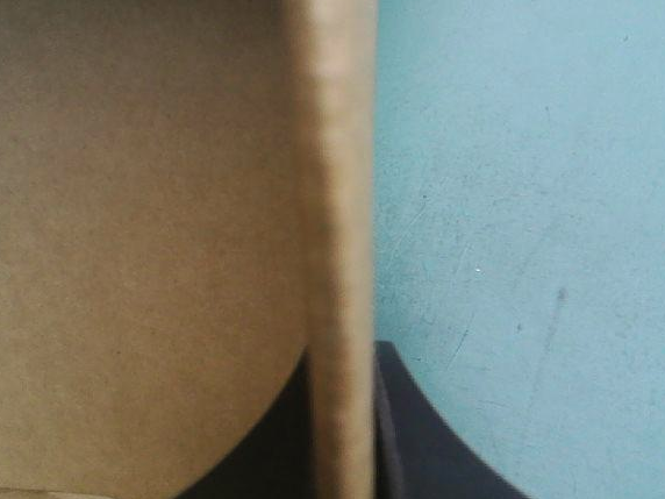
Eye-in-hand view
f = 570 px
[request] Seen from the camera, which is farther off, the spot at 413,419 or the spot at 529,426? Format: JSON
[reply] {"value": "spot at 529,426"}
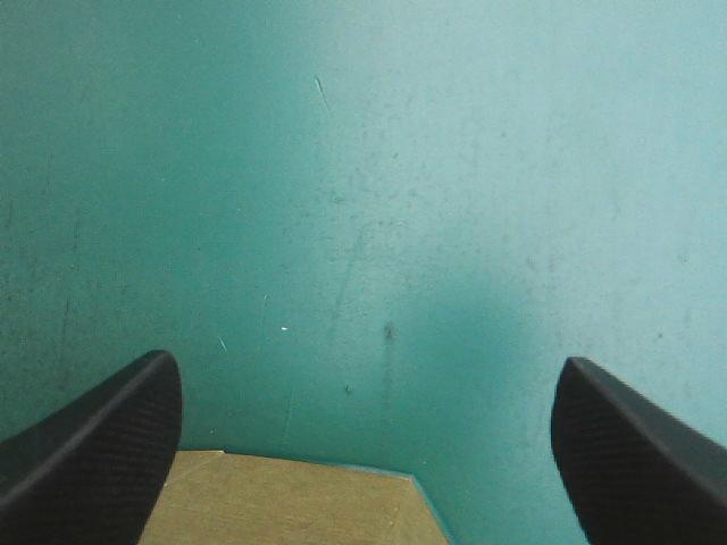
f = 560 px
[request] Seen from the camera, which is farther off, the spot at 177,378 or the spot at 358,149? Format: JSON
[reply] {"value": "spot at 358,149"}
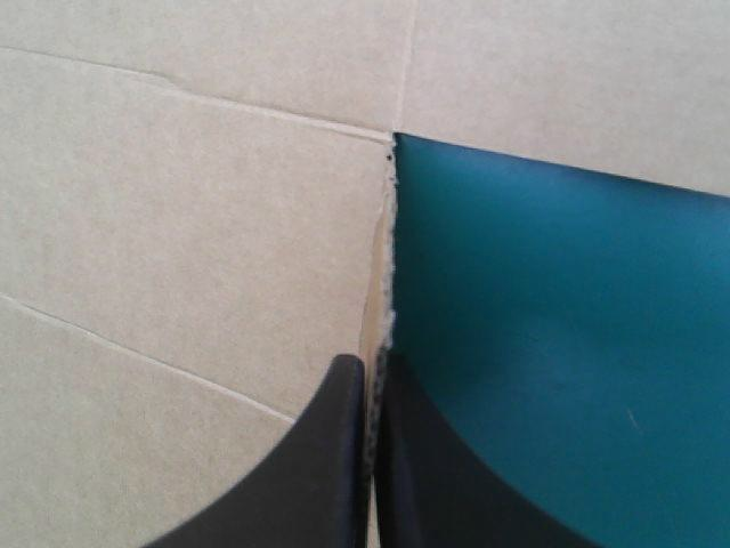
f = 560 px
[request] Seen from the camera, which is farther off, the spot at 635,291 or the spot at 66,93? Format: JSON
[reply] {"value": "spot at 66,93"}
